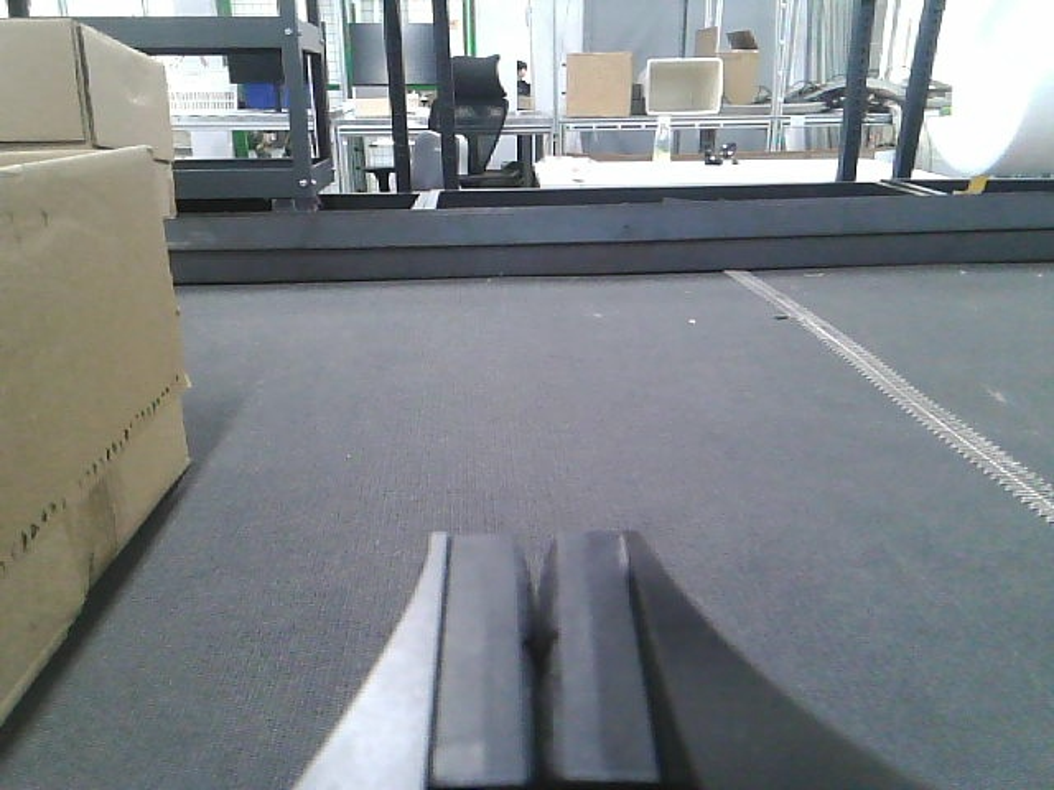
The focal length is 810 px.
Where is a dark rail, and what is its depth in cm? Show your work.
Location: (593, 239)
Edges: (610, 206), (612, 273)
Apparent span = sqrt((612 - 610)**2 + (273 - 206)**2) = 67 px
Physical span ~ 8.0 cm
Depth = focal length * physical span / apparent span = 810 * 8.0 / 67 = 96.7 cm
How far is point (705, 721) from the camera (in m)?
0.07
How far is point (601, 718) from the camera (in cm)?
7.5
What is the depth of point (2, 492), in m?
0.31
